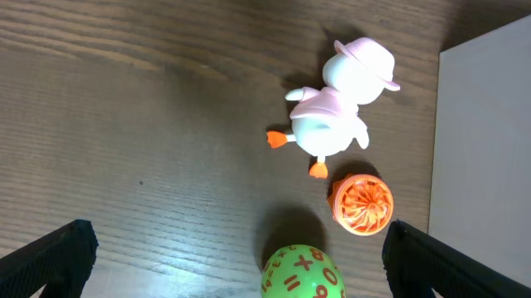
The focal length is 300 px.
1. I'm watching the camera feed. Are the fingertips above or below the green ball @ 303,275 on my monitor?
above
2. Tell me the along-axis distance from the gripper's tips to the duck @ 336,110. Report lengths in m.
0.150 meters
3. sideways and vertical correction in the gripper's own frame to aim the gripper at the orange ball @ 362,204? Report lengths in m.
right: 0.109 meters, down: 0.097 meters
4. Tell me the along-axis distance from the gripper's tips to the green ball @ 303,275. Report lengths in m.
0.079 meters
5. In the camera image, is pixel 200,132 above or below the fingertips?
above
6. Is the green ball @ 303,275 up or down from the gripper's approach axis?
down
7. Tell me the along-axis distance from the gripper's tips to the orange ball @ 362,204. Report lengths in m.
0.132 meters
